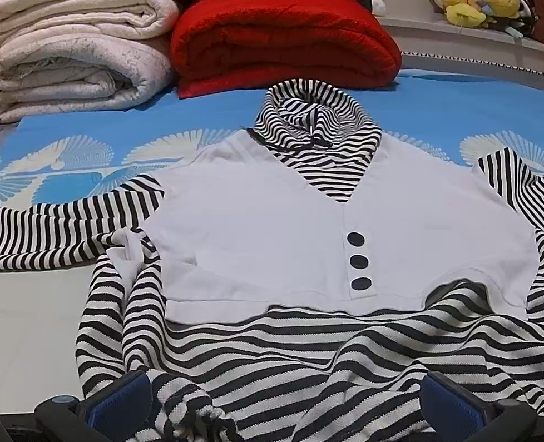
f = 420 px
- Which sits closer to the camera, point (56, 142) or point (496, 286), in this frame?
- Point (496, 286)
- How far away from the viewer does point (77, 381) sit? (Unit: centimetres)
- 32.9 centimetres
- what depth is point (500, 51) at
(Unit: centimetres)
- 139.0 centimetres
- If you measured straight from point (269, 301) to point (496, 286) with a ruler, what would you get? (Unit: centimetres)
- 23.0 centimetres
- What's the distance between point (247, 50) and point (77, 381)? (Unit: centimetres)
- 87.4 centimetres
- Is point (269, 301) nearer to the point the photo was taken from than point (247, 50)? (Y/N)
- Y
